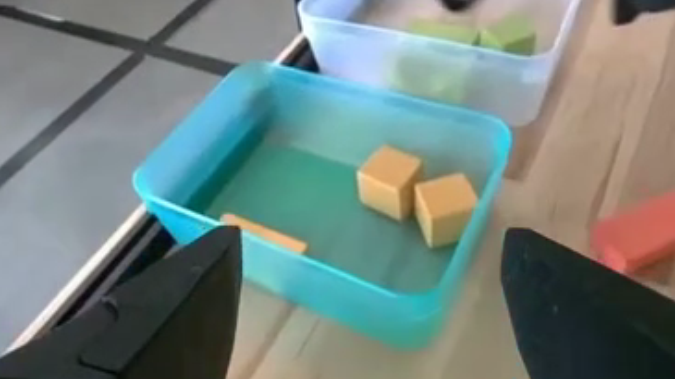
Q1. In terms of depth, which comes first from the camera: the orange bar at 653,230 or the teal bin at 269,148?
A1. The orange bar.

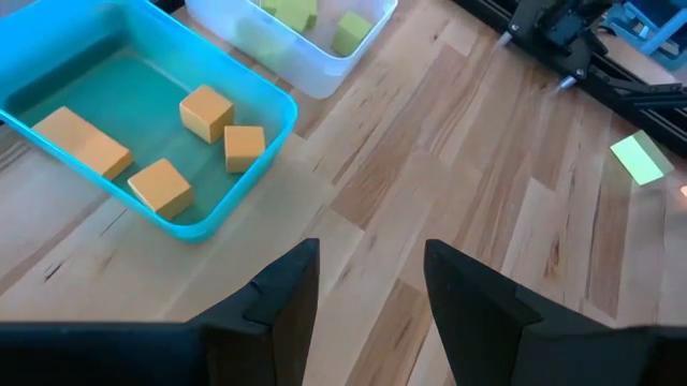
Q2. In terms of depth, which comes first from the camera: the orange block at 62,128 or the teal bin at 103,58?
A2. The orange block.

